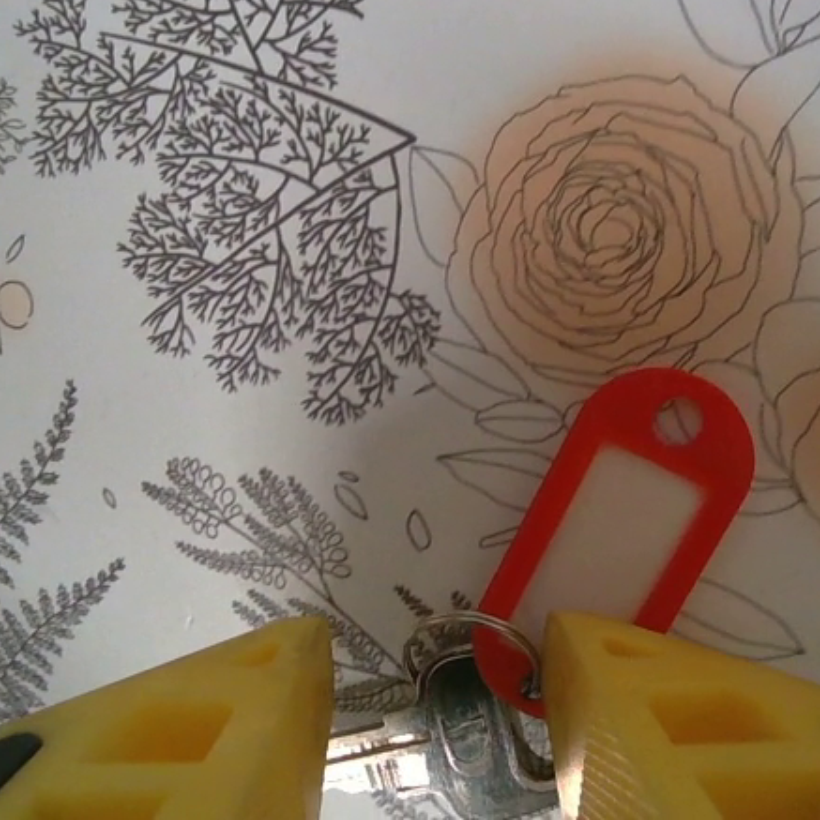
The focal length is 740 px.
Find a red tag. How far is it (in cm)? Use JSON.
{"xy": [637, 501], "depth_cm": 9.3}
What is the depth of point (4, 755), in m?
0.061
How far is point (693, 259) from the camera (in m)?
0.089
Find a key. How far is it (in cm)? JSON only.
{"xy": [453, 749], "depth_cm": 10.2}
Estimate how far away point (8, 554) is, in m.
0.118
